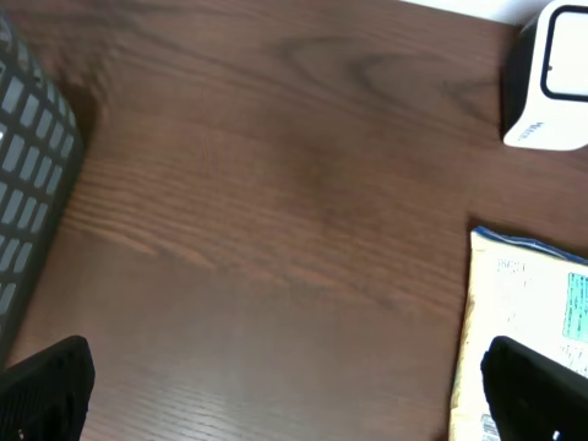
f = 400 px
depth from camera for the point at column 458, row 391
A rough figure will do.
35cm.
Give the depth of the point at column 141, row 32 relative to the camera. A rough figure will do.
45cm.
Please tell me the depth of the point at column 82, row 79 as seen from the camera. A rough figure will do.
43cm.
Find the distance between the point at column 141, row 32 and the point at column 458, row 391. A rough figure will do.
49cm.
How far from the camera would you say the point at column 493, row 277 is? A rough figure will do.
37cm.
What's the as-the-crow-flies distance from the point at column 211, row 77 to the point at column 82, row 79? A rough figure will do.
14cm.
